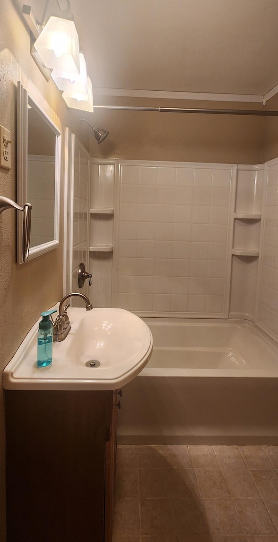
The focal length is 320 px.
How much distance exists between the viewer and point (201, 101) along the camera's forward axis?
8.09 feet

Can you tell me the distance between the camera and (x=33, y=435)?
3.25 ft

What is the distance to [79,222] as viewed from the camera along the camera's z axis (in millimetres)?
2095

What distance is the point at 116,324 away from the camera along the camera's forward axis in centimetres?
145

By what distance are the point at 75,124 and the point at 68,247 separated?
0.78 m

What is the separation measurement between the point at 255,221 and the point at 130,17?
1.69m

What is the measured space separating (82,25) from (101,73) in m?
0.53

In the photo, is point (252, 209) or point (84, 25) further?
point (252, 209)

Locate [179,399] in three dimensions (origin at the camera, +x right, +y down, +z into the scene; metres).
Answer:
(0.23, 0.74, 1.85)

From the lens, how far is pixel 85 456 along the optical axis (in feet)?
3.31

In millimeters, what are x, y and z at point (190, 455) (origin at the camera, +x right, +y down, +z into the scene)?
(290, 1034, 1812)

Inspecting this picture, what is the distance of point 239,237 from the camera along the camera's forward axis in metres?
2.67

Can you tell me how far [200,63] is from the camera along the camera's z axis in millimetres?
2003

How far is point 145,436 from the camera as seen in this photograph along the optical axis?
6.15 ft

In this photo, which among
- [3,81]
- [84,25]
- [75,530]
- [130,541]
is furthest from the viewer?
[84,25]

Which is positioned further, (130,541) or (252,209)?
(252,209)

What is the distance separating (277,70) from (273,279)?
1394 millimetres

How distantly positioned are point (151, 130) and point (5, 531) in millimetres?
2496

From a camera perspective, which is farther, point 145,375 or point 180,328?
point 180,328

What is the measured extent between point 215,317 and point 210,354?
0.32 metres

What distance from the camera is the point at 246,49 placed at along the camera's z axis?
1.84 m

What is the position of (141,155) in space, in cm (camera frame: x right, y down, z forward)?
(2, -92, 254)

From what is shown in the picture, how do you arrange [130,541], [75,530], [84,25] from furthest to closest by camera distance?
[84,25]
[130,541]
[75,530]
